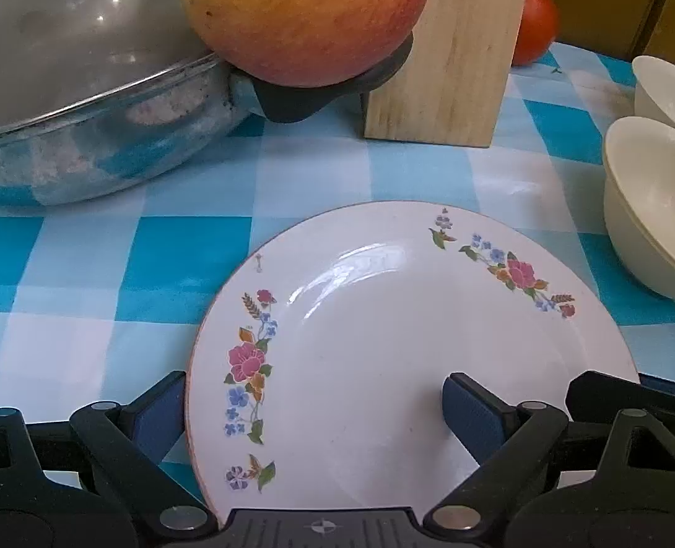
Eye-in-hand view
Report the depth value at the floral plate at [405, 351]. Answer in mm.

165 millimeters

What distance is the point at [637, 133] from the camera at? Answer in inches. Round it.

8 inches

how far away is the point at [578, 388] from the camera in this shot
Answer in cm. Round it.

14 centimeters

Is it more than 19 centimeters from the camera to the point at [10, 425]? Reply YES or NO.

NO

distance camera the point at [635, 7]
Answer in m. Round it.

0.30 meters

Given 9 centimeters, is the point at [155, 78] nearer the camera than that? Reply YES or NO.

NO

